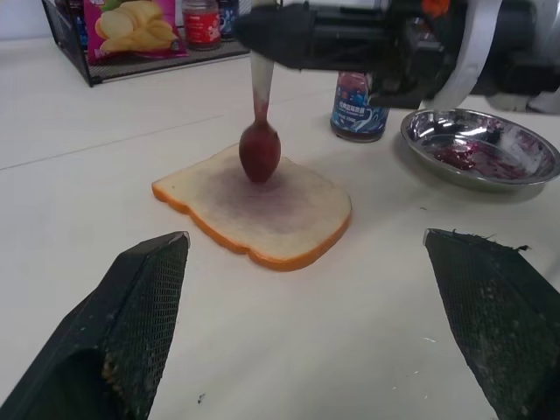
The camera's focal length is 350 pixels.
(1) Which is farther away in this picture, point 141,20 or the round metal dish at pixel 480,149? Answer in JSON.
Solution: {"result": "point 141,20"}
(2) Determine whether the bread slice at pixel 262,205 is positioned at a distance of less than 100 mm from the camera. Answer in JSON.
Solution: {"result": false}
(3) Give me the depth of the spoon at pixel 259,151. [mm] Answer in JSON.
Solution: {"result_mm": 244}
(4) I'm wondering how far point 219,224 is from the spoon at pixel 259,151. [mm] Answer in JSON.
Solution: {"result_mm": 58}
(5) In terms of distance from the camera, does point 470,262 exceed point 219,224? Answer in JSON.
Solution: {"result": false}
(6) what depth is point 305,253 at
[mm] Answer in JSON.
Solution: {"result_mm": 223}
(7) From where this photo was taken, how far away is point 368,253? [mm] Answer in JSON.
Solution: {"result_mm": 240}
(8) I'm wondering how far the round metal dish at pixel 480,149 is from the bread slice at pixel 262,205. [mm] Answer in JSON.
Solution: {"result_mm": 246}
